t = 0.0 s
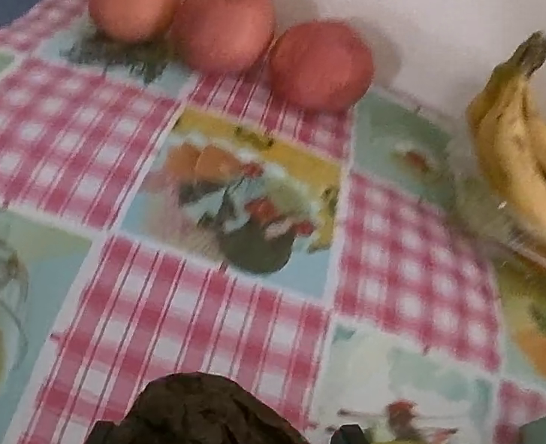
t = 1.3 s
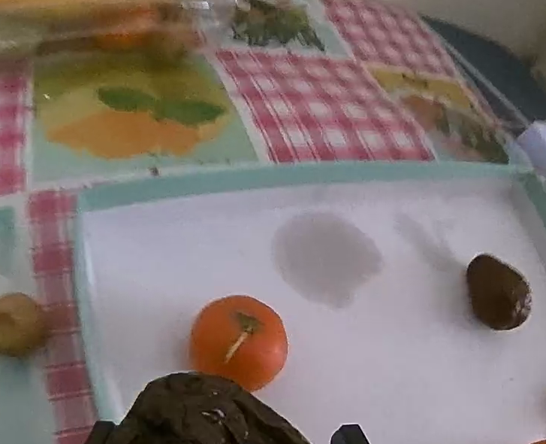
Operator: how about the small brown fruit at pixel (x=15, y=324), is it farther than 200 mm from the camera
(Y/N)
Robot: N.
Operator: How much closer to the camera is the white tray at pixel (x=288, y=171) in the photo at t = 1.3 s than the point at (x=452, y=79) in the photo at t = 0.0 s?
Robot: 192 mm.
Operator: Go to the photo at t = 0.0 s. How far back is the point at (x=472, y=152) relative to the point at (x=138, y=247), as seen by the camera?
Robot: 74 mm.
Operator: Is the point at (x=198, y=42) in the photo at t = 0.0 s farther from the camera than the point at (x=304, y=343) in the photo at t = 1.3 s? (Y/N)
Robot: Y.
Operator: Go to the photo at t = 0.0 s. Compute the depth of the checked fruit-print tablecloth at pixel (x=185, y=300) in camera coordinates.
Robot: 220 mm.
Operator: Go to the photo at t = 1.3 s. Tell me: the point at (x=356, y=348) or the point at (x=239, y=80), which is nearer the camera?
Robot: The point at (x=356, y=348).
